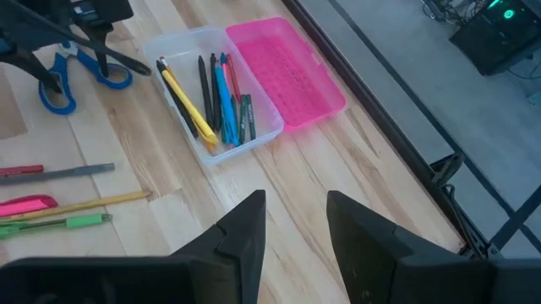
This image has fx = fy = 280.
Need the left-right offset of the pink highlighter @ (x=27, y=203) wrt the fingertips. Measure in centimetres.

Something like 27.5 cm left.

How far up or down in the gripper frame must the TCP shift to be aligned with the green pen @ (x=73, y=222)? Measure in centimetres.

You'd move 12.4 cm down.

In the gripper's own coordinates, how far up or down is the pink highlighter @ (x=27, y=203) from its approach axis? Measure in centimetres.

Shift 10.0 cm down.

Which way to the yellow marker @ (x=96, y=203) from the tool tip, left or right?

For the yellow marker @ (x=96, y=203), it's left.

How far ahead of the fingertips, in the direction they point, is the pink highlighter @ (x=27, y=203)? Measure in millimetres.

Approx. 162 mm.

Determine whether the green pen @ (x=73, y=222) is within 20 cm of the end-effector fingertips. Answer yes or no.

no

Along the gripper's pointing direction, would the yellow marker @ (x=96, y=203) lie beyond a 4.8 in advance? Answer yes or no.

yes

